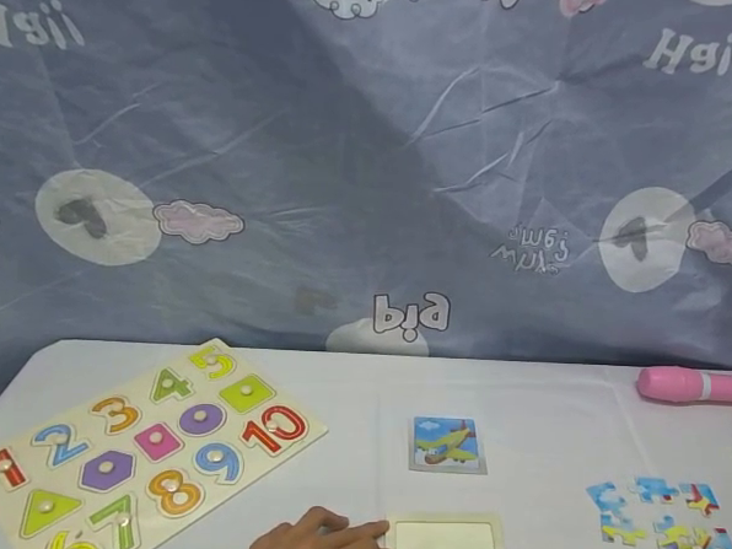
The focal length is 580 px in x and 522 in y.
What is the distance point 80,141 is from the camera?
0.599 meters

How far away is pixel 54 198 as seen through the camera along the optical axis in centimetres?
63.4

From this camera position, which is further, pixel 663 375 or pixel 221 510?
pixel 663 375

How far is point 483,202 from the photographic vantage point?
22.12 inches

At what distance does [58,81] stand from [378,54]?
0.992 feet

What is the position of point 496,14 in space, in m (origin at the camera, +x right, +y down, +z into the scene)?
(0.110, -0.242, 0.508)

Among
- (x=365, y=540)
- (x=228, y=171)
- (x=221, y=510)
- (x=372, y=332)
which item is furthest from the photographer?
(x=372, y=332)

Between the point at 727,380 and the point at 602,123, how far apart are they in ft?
1.178

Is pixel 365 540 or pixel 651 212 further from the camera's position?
pixel 651 212

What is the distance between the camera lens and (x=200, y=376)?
27.43 inches

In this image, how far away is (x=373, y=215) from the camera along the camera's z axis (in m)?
0.614

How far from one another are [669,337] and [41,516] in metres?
0.723

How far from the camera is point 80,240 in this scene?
0.673m

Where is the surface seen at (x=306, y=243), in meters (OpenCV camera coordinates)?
(-0.066, -0.038, 0.658)

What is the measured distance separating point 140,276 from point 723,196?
664 mm

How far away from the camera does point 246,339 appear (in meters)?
0.760

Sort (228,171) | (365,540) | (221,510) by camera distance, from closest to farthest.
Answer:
(365,540) → (221,510) → (228,171)

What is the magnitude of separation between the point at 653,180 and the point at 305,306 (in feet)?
1.384

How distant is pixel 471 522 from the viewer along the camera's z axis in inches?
20.79

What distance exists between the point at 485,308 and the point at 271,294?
0.854 feet

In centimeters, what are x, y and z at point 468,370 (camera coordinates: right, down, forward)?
(12.6, 13.2, 70.2)

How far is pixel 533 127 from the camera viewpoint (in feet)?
1.821

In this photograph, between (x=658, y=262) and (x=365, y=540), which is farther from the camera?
(x=658, y=262)
